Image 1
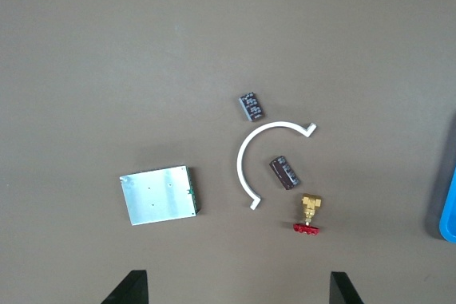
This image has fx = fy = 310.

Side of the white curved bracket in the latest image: right.
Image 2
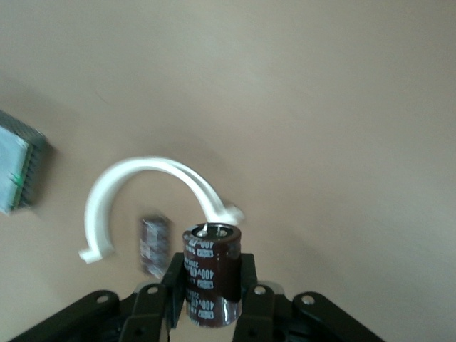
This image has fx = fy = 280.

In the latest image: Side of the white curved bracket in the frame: left.
